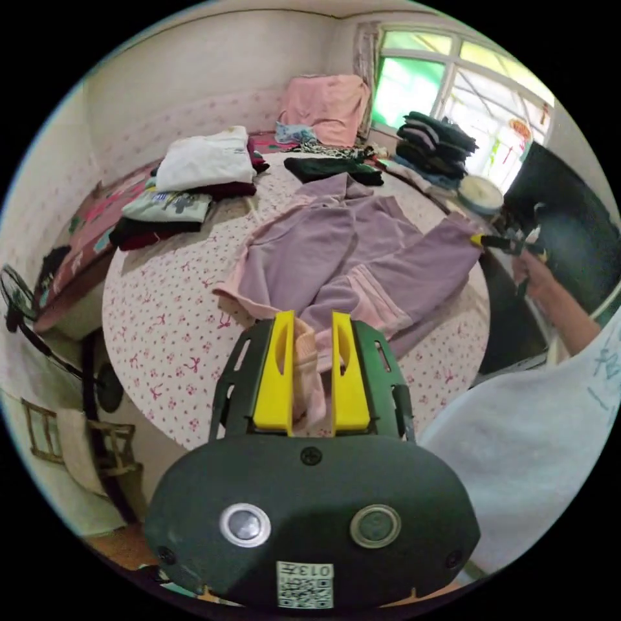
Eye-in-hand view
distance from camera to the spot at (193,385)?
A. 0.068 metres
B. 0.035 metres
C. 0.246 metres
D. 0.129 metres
C
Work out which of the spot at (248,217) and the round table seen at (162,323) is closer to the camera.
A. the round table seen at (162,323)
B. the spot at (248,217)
A
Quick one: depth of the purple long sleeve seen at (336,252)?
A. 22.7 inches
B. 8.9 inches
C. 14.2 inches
C
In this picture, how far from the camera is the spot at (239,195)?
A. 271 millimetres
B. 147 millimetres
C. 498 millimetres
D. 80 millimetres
C
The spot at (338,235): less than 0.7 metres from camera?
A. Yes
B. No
A
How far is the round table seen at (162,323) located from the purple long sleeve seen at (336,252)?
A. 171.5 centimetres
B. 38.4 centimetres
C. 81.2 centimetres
B
